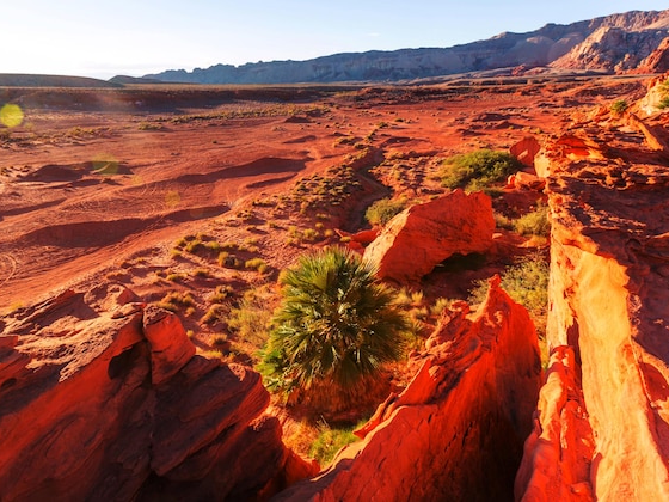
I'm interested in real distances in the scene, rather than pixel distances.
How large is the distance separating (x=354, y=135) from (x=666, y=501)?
4230 centimetres

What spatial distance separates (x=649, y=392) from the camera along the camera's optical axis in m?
3.46

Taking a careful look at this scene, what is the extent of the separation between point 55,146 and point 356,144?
93.9 ft

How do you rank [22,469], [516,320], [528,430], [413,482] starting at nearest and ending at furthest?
[22,469] < [413,482] < [528,430] < [516,320]

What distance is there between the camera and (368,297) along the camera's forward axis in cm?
802

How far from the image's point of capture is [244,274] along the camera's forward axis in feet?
48.9

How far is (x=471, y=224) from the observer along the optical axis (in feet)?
41.2

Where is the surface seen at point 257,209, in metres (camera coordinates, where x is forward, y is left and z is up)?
(21.85, 4.31, 2.32)

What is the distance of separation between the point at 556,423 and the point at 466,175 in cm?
1956

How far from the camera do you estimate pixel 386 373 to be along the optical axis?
8.21 meters

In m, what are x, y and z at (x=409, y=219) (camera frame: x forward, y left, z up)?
(11.91, -2.32, 0.98)

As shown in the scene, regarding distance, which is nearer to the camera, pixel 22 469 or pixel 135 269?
pixel 22 469

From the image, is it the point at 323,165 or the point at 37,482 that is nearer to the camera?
the point at 37,482

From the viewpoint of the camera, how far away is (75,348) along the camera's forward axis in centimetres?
410

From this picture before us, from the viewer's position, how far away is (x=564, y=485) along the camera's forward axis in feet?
11.5

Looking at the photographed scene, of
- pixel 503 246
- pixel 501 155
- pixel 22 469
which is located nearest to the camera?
pixel 22 469

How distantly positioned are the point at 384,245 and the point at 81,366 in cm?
939

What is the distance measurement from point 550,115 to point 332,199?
36381 millimetres

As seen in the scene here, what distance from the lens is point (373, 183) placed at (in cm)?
2569

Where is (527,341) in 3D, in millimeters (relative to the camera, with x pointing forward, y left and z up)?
(6824, -3449, -1610)

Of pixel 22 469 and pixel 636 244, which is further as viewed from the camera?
pixel 636 244

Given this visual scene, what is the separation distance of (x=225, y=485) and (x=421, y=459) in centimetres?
221

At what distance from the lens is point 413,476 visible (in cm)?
426
